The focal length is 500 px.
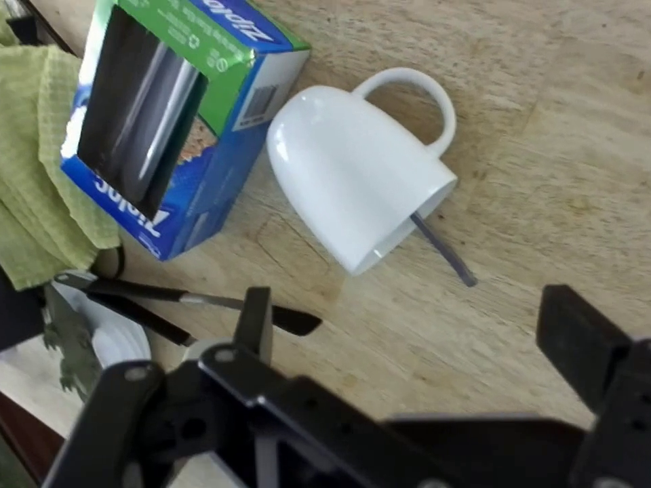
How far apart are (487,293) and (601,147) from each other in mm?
129

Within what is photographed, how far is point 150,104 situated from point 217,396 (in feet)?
1.107

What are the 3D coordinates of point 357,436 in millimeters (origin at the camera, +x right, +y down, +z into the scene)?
(5, 31, 81)

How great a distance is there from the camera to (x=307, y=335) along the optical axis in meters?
0.476

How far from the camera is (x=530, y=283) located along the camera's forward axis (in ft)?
1.201

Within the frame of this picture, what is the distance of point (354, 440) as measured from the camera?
0.080m

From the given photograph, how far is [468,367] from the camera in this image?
0.414 meters

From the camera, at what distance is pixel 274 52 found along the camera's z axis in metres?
0.328

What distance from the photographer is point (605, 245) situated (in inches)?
13.20

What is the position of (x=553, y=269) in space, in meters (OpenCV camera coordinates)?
(0.160, 0.018, 0.356)

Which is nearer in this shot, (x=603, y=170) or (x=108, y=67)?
(x=603, y=170)

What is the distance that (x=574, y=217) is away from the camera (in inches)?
13.27

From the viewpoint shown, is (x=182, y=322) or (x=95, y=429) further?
(x=182, y=322)

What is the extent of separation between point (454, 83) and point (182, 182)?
0.679ft

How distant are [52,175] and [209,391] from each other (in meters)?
0.445

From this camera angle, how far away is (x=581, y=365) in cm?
13.2

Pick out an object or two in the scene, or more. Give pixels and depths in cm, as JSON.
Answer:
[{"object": "white mug", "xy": [353, 169], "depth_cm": 30.5}, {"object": "Ziploc box", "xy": [230, 167], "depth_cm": 39.6}]

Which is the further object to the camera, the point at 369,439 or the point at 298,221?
the point at 298,221
